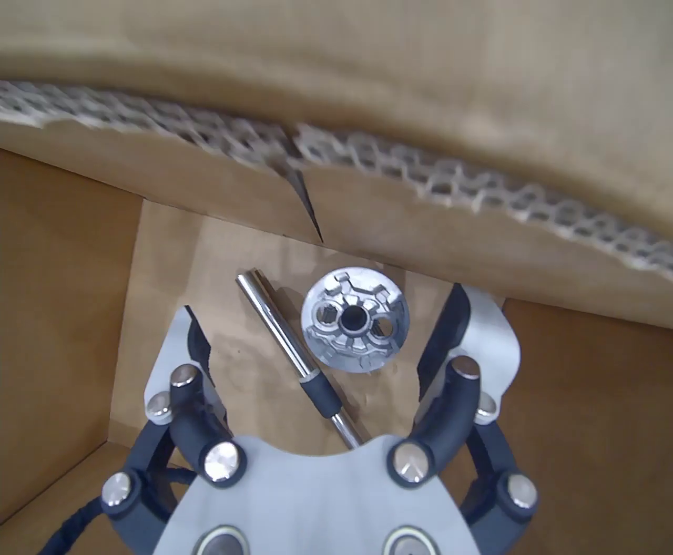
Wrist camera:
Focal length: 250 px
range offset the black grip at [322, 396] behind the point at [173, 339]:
0.091 m
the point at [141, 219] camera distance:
0.195 m
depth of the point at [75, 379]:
0.170 m
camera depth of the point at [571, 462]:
0.113 m
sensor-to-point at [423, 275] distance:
0.189 m
